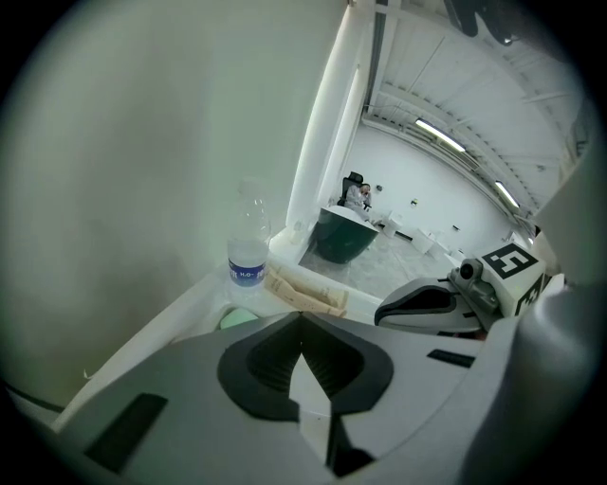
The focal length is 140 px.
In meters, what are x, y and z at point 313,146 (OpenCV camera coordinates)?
(0.090, -0.672, 0.878)

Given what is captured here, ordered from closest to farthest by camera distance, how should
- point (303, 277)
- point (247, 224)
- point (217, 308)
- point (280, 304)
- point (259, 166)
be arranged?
1. point (247, 224)
2. point (217, 308)
3. point (280, 304)
4. point (303, 277)
5. point (259, 166)

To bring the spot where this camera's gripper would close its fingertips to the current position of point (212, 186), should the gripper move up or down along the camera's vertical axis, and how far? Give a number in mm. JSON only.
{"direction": "up", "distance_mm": 234}

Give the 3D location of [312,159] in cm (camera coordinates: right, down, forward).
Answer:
(8.5, -59.1, 92.3)

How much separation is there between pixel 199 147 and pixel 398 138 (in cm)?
413.4

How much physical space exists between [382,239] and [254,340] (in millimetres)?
3489

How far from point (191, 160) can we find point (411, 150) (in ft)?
13.998

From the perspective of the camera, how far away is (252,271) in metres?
0.203

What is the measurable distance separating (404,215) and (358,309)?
13.139ft

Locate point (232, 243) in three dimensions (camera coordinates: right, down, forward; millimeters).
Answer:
(-93, 1, 187)

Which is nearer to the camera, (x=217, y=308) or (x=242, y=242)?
(x=242, y=242)

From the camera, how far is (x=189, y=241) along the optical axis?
1.261ft

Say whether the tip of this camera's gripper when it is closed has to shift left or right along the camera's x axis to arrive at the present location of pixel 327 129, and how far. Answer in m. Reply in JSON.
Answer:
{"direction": "right", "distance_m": 0.173}

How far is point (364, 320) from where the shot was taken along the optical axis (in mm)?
287

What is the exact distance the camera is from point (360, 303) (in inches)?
12.52

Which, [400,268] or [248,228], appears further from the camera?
[400,268]

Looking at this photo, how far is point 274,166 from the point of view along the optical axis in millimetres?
689

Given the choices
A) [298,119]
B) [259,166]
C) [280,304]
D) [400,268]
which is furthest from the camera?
[400,268]

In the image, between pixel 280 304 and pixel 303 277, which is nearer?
pixel 280 304

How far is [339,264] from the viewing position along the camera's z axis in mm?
1832

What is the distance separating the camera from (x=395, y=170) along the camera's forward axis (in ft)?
9.543

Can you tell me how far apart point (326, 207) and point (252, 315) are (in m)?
1.487

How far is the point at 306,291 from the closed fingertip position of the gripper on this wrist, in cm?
20.5

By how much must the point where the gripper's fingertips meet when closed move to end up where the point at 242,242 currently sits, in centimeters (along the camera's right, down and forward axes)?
(-8.3, -5.5, 6.7)

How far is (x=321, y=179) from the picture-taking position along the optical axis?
1.017 m

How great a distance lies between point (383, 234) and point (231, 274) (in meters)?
3.763

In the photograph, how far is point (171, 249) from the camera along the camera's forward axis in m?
0.326
